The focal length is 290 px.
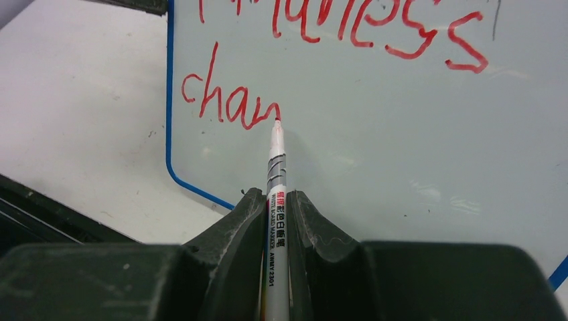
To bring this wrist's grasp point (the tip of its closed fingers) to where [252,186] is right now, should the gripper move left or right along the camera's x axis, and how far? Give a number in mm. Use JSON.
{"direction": "left", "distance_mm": 22}

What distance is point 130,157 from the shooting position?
0.327 meters

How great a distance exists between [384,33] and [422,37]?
0.020m

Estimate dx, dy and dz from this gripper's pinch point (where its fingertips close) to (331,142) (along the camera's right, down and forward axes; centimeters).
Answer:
(3.7, -3.0, 5.0)

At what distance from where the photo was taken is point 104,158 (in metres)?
0.331

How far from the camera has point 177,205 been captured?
293mm

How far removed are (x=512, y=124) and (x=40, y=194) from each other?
1.404 ft

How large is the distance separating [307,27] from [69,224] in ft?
0.996

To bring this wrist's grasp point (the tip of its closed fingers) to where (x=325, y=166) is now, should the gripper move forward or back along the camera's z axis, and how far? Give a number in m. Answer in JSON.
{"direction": "forward", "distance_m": 0.058}

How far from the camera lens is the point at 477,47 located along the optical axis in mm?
147

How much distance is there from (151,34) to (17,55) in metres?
0.209

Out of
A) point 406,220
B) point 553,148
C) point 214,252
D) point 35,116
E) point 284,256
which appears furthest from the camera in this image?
point 35,116

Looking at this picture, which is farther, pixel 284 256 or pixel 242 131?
pixel 242 131

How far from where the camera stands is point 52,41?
17.36 inches

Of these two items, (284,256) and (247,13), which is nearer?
(284,256)

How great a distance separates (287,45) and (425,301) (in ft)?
0.610

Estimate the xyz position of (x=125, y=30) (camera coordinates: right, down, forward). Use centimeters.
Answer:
(-23.6, -19.6, 43.4)

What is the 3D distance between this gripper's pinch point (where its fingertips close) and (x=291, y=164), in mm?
72

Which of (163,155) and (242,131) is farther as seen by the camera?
(163,155)

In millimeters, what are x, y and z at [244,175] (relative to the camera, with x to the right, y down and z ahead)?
(-31, 13, 242)

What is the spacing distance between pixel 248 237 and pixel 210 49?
177mm

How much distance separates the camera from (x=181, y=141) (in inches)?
10.24

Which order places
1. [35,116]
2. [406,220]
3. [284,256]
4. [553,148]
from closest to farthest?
[284,256] → [553,148] → [406,220] → [35,116]

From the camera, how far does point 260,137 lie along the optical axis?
22.3 cm

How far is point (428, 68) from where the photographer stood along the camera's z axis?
160mm

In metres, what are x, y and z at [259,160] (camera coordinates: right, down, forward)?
(-0.018, 0.001, 0.230)

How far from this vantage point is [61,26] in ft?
1.505
